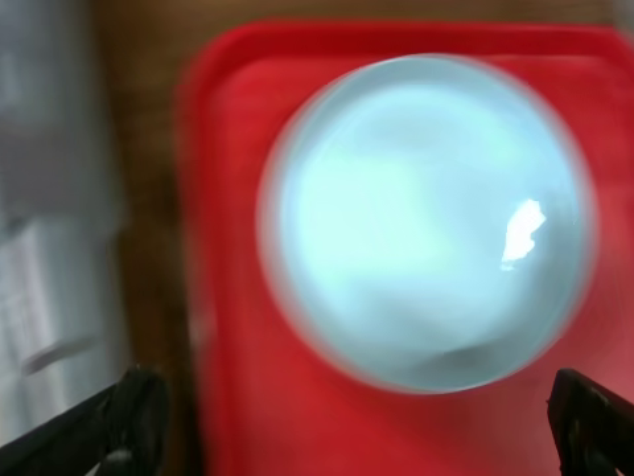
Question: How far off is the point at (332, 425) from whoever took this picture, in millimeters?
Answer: 235 mm.

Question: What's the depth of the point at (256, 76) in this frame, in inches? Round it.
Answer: I'd estimate 10 in.

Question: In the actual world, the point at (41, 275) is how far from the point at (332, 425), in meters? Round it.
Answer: Approximately 0.16 m.

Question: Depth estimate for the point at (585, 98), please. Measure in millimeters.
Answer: Its depth is about 268 mm.

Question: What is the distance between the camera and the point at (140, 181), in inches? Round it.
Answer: Maybe 9 in.

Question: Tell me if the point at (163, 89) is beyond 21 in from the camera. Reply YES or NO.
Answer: NO

